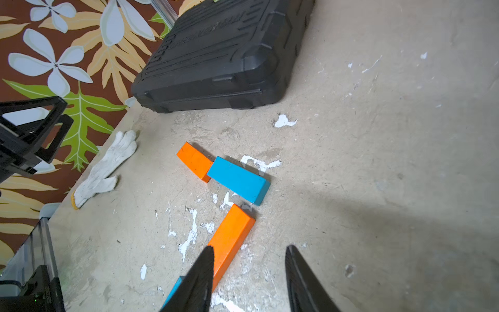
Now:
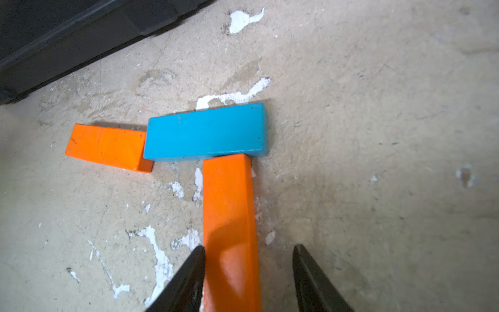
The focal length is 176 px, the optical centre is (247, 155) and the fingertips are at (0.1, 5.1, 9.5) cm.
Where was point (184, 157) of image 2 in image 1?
[223, 184]
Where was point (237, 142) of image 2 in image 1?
[246, 193]
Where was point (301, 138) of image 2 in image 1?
[280, 203]
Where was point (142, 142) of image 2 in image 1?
[209, 167]
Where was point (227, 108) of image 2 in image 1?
[249, 172]
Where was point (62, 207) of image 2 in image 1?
[164, 179]
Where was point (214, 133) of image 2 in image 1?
[239, 181]
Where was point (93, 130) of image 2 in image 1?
[192, 149]
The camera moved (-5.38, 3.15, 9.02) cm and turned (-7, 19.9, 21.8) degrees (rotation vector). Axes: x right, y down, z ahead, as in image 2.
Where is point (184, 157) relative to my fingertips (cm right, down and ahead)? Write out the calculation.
Match in image 1: (223, 184)
Lens distortion: small, but non-square pixels can throw off triangulation
Estimated depth ≈ 12.0 cm
Right of the camera = (x - centre x) * depth / focal length = (184 - 247) * 12.0 / 176 = -4.3 cm
Down from the camera = (y - centre y) * depth / focal length = (157 - 155) * 12.0 / 176 = 0.1 cm
From the fingertips = (right, down, depth) - fingertips = (-4.3, 0.1, 12.0) - (0.1, 5.1, 9.5) = (-4.4, -5.0, 2.5) cm
Between the fingers? no
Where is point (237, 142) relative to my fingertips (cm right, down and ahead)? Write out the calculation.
Match in image 1: (246, 193)
Lens distortion: small
With the camera's turn undone = (246, 193) rotated by (7, -19.9, -21.8) degrees = (195, 182)
Parallax in x = 195 - 237 = -42 px
Pixels from centre = 195 - 247 = -52 px
Depth = (focal length * move right - pixels from centre * move ahead) / parallax = (176 * (-5.38) - (-52) * 9.02) / (-42) = (-946.88 - (-469.04)) / (-42) = -477.84 / (-42) = 11.4 cm
Right of the camera = (x - centre x) * depth / focal length = (237 - 247) * 11.4 / 176 = -0.6 cm
Down from the camera = (y - centre y) * depth / focal length = (142 - 155) * 11.4 / 176 = -0.8 cm
From the fingertips = (right, down, depth) - fingertips = (-0.6, -0.8, 11.4) - (0.1, 5.1, 9.5) = (-0.7, -5.9, 1.9) cm
Between the fingers? no
